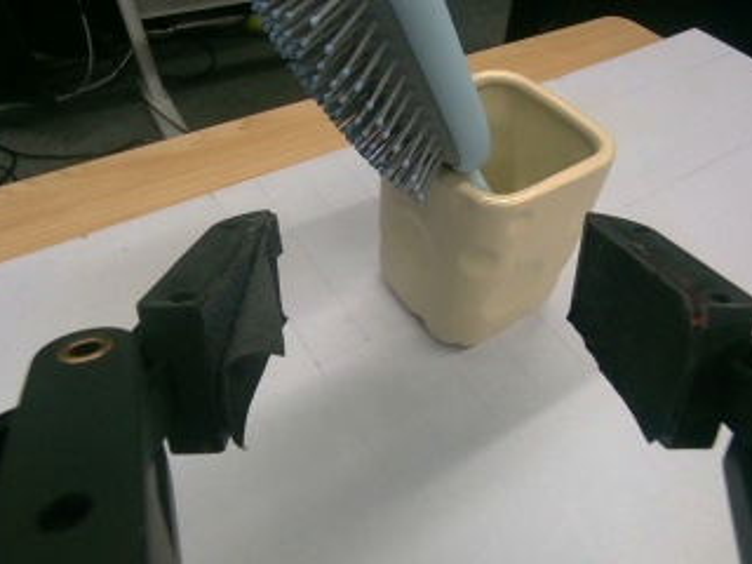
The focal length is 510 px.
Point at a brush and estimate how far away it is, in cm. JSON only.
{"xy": [372, 52], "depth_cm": 14.2}
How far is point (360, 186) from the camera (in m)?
0.353
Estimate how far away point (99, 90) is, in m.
1.561
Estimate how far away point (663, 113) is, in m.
0.433
